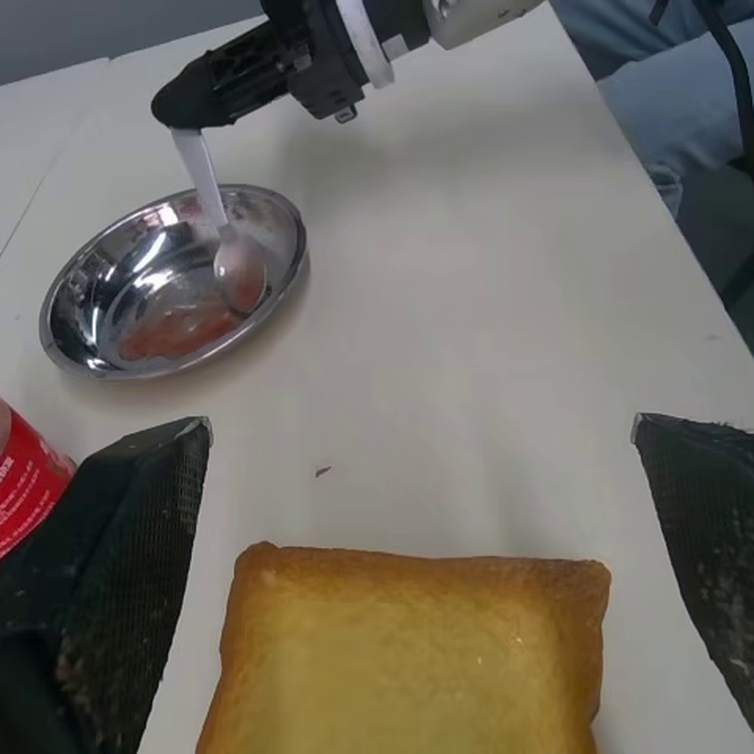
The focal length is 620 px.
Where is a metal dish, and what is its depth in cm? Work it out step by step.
Location: (157, 297)
Edges: (41, 337), (305, 232)
Apparent size = √((305 - 41)² + (337 - 232)²) = 284 px
True size ≈ 14.1 cm
Depth = focal length · true size / apparent size = 620 · 14.1 / 284 = 30.8 cm
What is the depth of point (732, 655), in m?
0.07
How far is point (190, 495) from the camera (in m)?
0.09
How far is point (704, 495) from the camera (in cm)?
8.1
